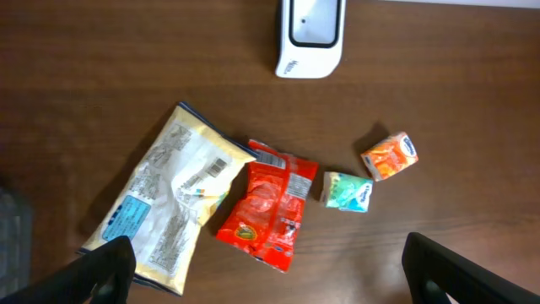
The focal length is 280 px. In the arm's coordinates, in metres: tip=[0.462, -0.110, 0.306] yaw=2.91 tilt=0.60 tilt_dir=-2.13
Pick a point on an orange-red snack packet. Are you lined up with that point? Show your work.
Orange-red snack packet: pixel (261, 226)
Spot straight below the gripper: (224, 197)
Offset right in the image ≈ 0.050 m
Offset up in the image ≈ -0.039 m
Image right, in the arm's axes = (cos(yaw), sin(yaw)) = (cos(2.91), sin(2.91)) = (-0.973, 0.230)
Image up, in the arm's axes = (-sin(yaw), cos(yaw)) = (-0.230, -0.973)
Move = offset right * image right + offset up * image up = 0.050 * (-0.973, 0.230) + (-0.039) * (-0.230, -0.973) = (-0.040, 0.049) m
Target = tip + move = (0.462, -0.110) + (-0.040, 0.049) = (0.422, -0.061) m
Distance to move = sqrt((-0.040)^2 + 0.049^2) = 0.063 m
Lined up (within 0.02 m)? 0.063 >= 0.02, so no
